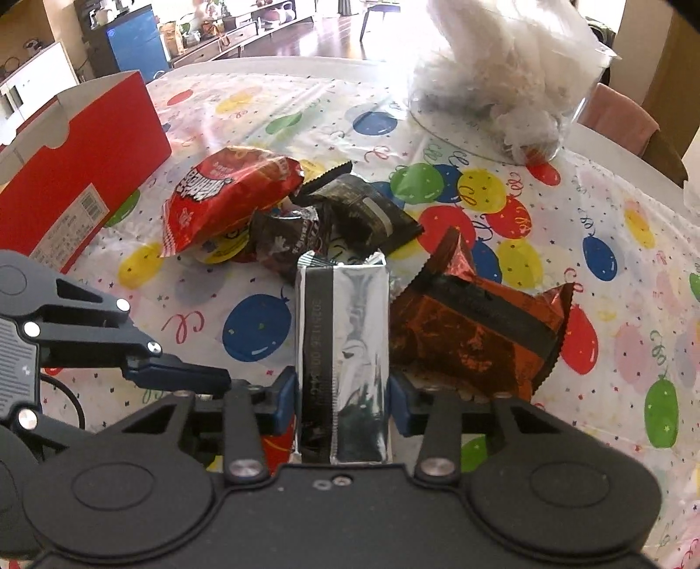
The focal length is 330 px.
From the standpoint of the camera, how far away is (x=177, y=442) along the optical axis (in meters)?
0.061

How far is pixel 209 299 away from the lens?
199 millimetres

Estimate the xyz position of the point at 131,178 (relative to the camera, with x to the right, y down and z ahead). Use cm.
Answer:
(-21.0, -11.8, 25.7)

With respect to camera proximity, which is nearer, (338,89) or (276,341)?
(276,341)

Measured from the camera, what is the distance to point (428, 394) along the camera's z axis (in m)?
0.099

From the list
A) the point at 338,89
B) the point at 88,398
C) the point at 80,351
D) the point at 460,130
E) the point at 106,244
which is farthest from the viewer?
the point at 338,89

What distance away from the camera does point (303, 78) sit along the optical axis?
373 millimetres

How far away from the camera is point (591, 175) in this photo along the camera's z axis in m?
0.264

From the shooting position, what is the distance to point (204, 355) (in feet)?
0.590

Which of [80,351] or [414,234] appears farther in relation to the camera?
[414,234]

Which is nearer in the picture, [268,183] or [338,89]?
[268,183]

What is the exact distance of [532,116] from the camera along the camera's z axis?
0.218m

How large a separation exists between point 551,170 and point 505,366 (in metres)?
0.250

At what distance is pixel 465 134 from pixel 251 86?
11.54 inches

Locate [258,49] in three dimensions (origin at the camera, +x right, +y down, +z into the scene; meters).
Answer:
(-0.863, -2.529, 2.526)

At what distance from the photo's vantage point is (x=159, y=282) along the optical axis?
208mm

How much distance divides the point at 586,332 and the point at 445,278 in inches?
4.81

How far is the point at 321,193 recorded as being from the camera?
203 mm

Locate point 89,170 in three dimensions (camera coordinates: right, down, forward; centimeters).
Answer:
(-22.5, -11.4, 20.8)

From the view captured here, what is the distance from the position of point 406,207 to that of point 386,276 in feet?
0.375

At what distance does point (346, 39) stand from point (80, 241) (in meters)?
3.581

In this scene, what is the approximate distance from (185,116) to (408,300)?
37.9 cm

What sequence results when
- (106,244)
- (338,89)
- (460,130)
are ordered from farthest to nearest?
1. (338,89)
2. (460,130)
3. (106,244)
